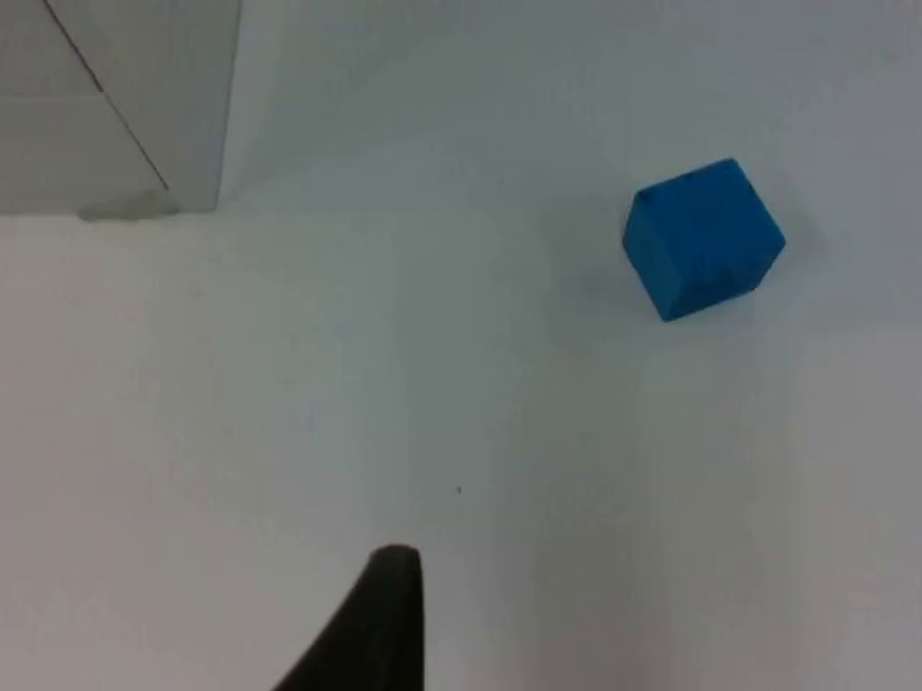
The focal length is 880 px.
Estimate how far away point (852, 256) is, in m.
0.438
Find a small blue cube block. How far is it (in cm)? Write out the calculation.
Position in the image: (705, 238)
Edges: (632, 264), (770, 213)
Apparent span = sqrt((770 - 632)^2 + (264 - 213)^2) = 147 px
Actual span ≈ 6.9 cm
Depth = focal length * actual span / apparent span = 880 * 6.9 / 147 = 41.3 cm
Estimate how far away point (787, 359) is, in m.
0.419
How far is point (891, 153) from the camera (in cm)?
46.1
